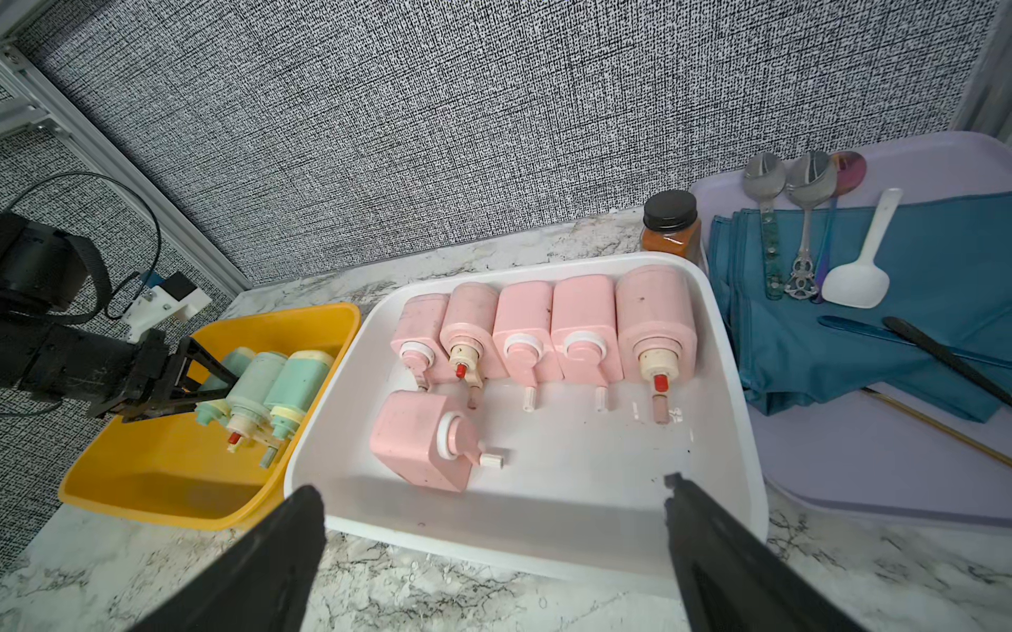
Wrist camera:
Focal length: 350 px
Input: With the lilac tray located at [852, 457] as the goal, is the required motion of the spice jar to the left or to the right in the image?
(A) right
(B) left
Output: A
Input: Considering the gripper fingers open to 10 cm, is the spice jar too wide to fit between them?
(A) No
(B) Yes
Output: A
Input: Where is the lilac tray located at [852, 457] vertically in the frame compared to the spice jar, up or down?
(A) up
(B) down
Output: B
